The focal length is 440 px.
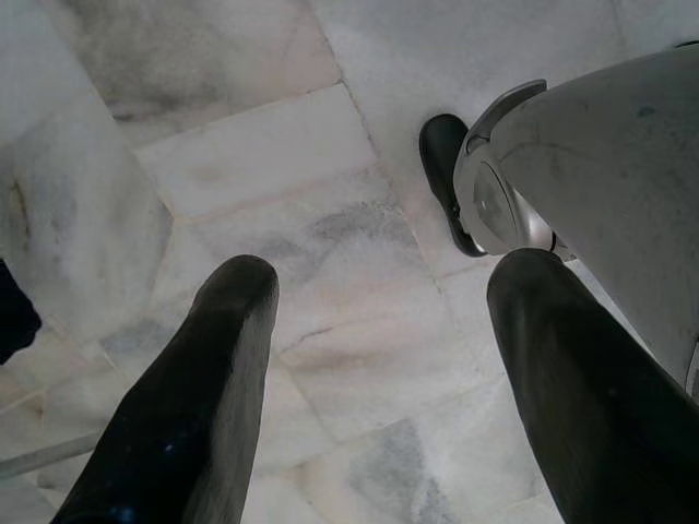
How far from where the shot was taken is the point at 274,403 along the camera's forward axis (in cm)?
70.3

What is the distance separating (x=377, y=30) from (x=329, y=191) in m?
0.205

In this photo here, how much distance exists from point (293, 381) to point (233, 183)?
315 mm

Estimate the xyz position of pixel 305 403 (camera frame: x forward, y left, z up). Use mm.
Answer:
(697, 79, -216)

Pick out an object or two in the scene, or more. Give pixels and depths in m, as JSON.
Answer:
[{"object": "marble floor", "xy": [274, 143], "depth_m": 0.574}]

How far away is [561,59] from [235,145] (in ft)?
1.375

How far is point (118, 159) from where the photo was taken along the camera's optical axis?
59.6cm

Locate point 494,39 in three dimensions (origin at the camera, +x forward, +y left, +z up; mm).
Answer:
(520, -166, 272)

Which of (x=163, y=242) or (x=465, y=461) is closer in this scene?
(x=163, y=242)

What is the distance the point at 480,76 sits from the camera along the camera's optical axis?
53.5 centimetres

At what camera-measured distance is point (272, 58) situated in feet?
1.775

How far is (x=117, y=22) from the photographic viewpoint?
539 mm

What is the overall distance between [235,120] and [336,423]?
0.477 metres

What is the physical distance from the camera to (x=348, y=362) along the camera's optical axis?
0.667 metres

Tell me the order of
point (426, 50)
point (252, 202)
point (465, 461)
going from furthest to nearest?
point (465, 461) > point (252, 202) > point (426, 50)

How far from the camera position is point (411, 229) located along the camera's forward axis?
605mm

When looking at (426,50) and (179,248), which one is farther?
(179,248)

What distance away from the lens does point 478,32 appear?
518 mm
